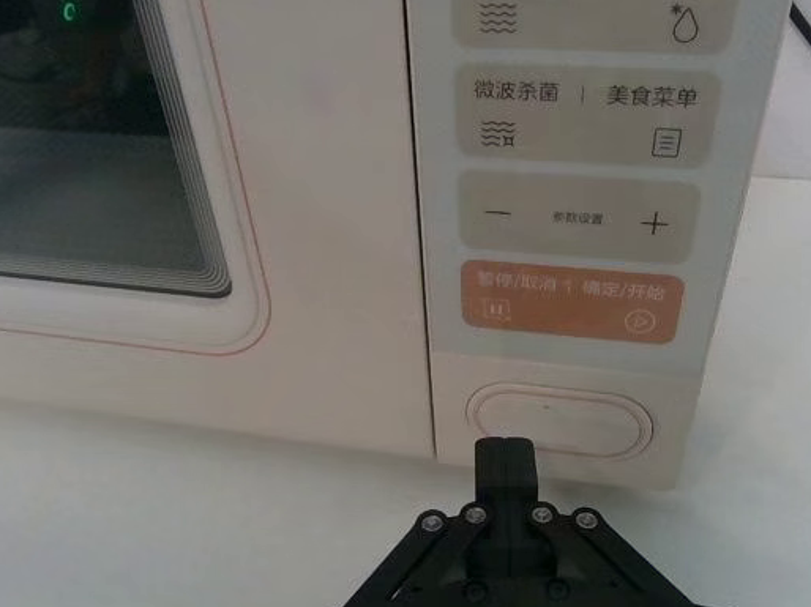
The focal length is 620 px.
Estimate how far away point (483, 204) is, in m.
0.16
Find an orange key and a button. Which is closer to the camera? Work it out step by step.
Orange key: at (568, 301), depth ~ 16.9 cm
Button: at (560, 423), depth ~ 19.4 cm
Depths: 16.9 < 19.4
Answer: orange key
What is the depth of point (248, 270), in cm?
18.7
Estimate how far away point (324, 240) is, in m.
0.17
